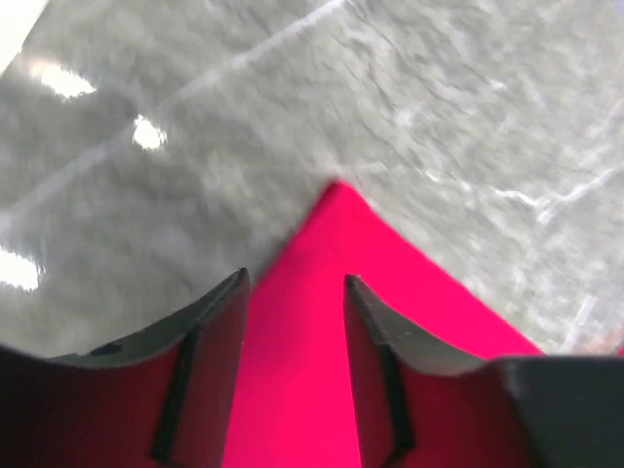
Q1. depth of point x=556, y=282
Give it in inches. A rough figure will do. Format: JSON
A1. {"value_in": 13}

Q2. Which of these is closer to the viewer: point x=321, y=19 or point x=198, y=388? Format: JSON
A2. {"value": "point x=198, y=388"}

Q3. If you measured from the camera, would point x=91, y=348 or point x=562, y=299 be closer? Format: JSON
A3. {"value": "point x=91, y=348"}

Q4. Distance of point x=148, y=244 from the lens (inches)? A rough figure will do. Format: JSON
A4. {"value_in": 7}

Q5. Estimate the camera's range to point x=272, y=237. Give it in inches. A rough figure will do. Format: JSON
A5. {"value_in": 8}

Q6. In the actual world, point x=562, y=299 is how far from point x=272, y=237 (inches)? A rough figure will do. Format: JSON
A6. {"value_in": 12}

